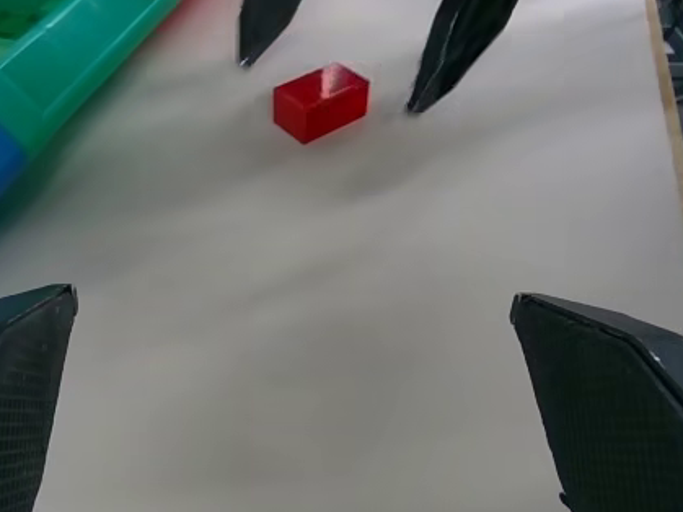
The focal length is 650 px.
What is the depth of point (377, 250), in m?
0.20
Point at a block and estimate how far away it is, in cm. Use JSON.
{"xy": [320, 100], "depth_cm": 23.1}
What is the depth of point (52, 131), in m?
0.20
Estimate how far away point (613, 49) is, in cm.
26.5
